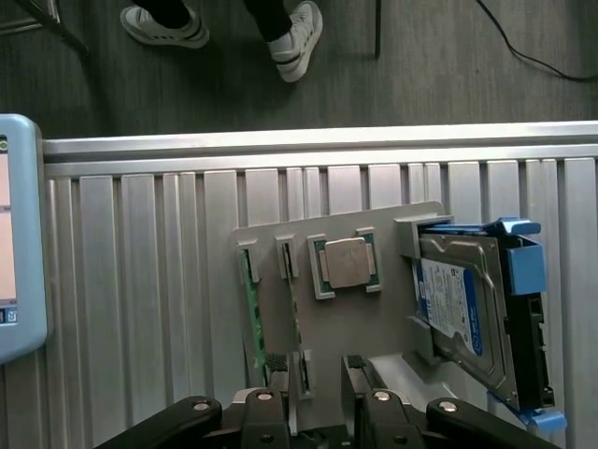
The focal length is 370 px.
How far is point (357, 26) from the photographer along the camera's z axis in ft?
3.988

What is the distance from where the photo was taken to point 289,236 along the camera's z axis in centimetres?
34.2

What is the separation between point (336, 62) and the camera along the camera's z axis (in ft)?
3.964

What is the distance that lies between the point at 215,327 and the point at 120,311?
0.306 ft

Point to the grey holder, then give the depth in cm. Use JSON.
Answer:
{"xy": [374, 323], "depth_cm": 35.3}

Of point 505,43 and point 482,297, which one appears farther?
point 505,43

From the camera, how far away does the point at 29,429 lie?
1.151 ft

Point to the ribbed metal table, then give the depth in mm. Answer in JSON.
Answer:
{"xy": [141, 310], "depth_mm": 353}

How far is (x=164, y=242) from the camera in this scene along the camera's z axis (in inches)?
13.95

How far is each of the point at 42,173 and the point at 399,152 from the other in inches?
13.28

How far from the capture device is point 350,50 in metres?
1.212

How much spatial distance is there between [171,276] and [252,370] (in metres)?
0.120

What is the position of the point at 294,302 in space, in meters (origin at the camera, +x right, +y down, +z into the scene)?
(-0.003, 0.067, 0.336)

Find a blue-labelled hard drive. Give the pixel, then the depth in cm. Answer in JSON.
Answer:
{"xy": [458, 299], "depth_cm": 26.1}

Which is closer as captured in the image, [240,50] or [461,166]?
[461,166]

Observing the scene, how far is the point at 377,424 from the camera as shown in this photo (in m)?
0.090

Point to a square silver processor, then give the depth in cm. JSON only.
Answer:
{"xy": [348, 263], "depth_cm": 33.8}

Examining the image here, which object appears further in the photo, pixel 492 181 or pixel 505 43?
pixel 505 43

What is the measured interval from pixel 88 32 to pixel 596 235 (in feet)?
4.669

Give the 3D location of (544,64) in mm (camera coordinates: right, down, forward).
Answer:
(836, -560, 1236)

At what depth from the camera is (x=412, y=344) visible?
355 mm
